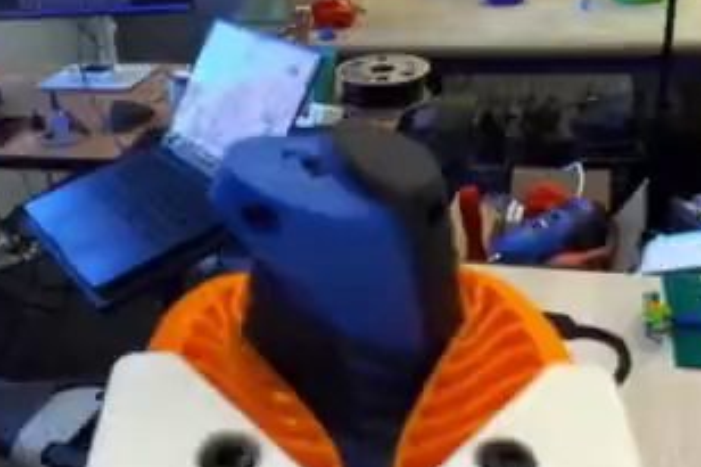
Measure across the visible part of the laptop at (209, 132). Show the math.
Actual span ~ 41.9 cm
Edge pixels: (67, 270), (300, 45)
Span in the image = sqrt((300 - 67)**2 + (270 - 45)**2) = 324 px
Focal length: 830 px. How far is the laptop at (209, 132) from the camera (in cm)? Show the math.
Distance = focal length * actual span / span in the image = 830 * 41.9 / 324 = 107.3 cm
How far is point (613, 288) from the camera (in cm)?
84.2
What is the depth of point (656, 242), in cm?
92.0
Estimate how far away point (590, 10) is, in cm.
221.0
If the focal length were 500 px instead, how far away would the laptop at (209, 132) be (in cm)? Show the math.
Distance = focal length * actual span / span in the image = 500 * 41.9 / 324 = 64.7 cm
